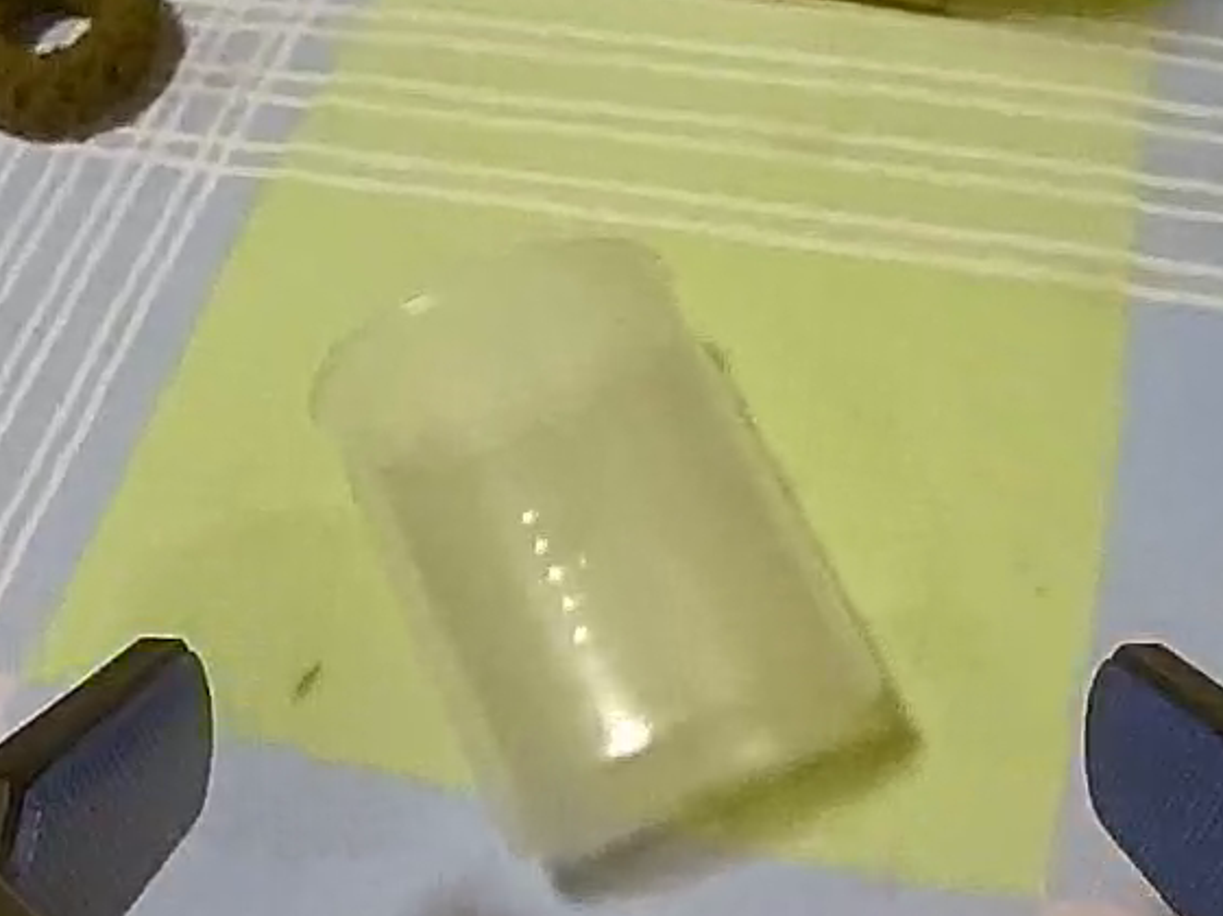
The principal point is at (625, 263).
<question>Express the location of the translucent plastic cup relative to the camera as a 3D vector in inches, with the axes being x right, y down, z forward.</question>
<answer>0.0, 1.8, 7.9</answer>
